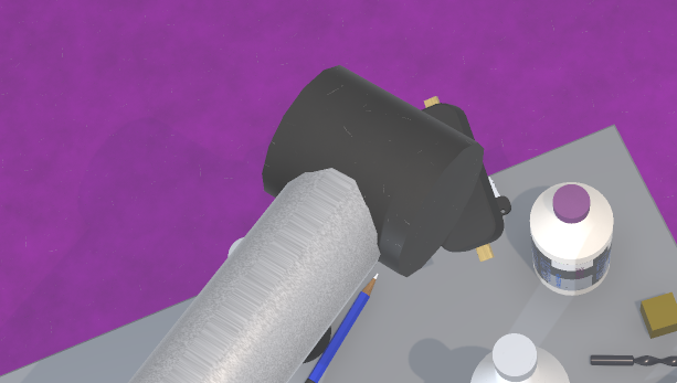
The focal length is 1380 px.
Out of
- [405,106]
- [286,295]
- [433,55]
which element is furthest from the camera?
[433,55]

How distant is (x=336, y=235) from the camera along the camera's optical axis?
830 millimetres

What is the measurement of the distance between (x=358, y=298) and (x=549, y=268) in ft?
0.601

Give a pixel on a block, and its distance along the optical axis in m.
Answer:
(660, 315), 1.217 m

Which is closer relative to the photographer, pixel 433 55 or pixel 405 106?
pixel 405 106

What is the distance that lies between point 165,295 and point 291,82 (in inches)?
16.48

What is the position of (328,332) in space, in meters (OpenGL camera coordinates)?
(-0.009, -0.130, -1.272)

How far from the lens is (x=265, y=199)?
2263 mm

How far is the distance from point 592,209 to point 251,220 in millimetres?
1157

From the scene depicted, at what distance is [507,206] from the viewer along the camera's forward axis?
4.265 feet

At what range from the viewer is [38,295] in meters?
2.264

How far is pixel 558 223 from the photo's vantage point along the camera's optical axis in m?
1.151

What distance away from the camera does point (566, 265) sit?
1.183 meters

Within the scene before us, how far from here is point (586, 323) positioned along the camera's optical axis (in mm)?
1252

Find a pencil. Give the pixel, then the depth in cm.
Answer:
(338, 338), 127.2 cm

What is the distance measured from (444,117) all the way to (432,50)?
1301 millimetres

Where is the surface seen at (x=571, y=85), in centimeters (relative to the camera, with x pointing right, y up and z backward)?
(37.8, 17.2, -225.2)

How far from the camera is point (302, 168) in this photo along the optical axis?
858 millimetres
